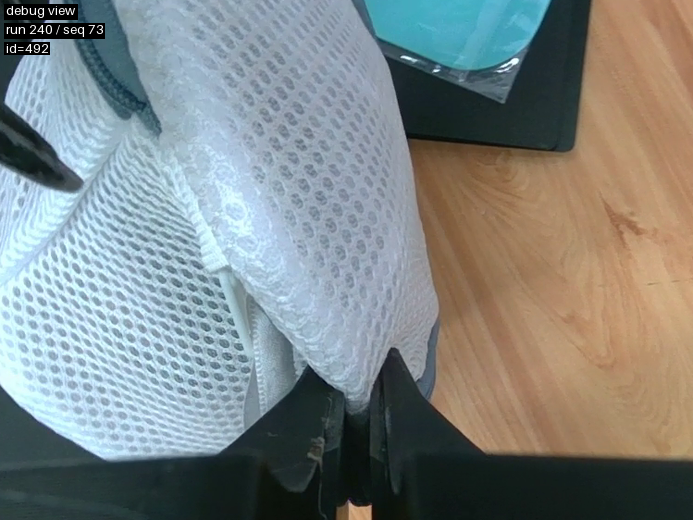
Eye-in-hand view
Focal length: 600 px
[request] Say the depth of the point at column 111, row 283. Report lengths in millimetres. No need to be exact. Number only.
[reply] 137
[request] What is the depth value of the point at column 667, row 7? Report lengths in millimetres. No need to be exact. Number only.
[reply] 285
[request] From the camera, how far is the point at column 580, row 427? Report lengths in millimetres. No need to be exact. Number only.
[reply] 286
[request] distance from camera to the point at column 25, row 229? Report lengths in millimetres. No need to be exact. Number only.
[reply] 136
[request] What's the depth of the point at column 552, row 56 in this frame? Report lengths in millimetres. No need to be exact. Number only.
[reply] 286
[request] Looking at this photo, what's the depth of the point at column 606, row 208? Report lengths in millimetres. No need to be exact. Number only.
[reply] 286
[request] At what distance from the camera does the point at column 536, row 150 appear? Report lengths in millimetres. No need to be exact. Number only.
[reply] 287
